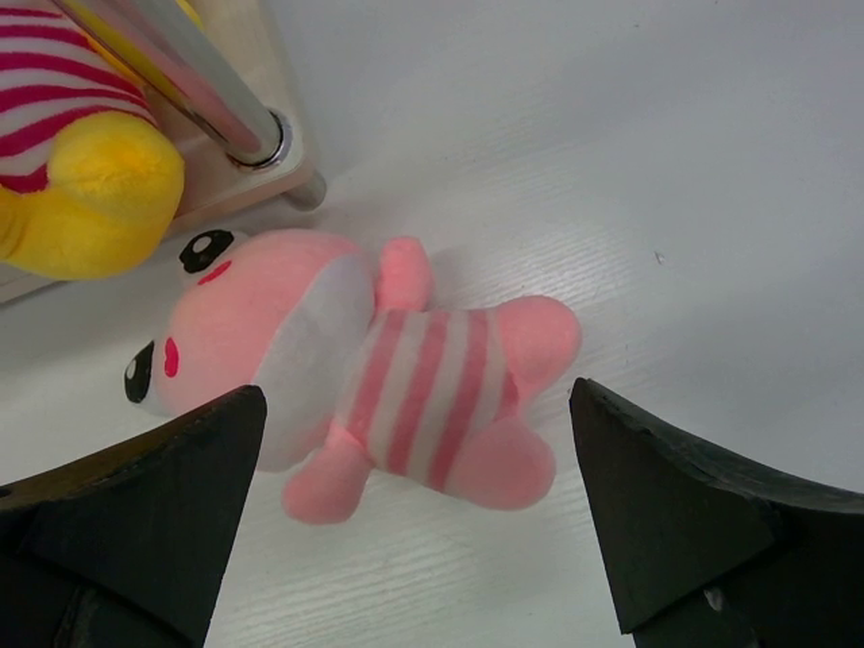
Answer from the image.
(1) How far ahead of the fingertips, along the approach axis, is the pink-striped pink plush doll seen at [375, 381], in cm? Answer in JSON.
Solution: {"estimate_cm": 4.1}
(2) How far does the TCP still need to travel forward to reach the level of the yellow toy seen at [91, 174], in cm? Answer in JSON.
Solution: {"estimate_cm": 5.7}
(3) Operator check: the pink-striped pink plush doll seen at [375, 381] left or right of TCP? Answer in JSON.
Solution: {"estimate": "left"}
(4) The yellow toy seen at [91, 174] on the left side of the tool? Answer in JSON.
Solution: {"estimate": true}
